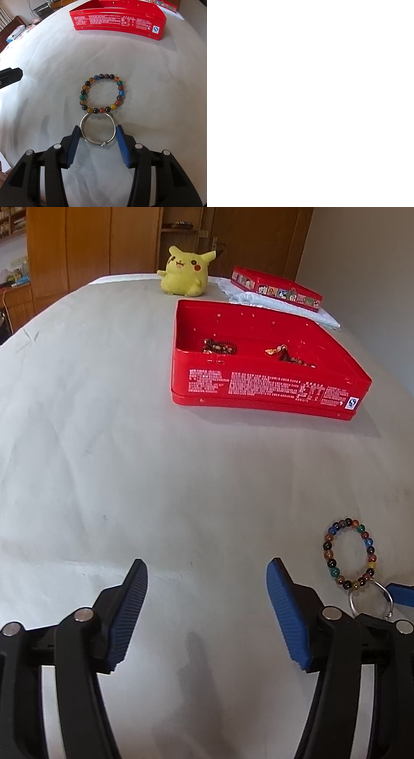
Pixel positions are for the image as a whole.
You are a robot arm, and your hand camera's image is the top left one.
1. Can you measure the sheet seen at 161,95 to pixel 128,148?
10 centimetres.
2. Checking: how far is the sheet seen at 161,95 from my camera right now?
13 centimetres.
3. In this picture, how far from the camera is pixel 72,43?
20 centimetres.
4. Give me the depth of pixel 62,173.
10 centimetres.
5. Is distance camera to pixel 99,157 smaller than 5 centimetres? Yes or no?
No.
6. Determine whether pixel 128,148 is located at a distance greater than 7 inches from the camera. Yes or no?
No.
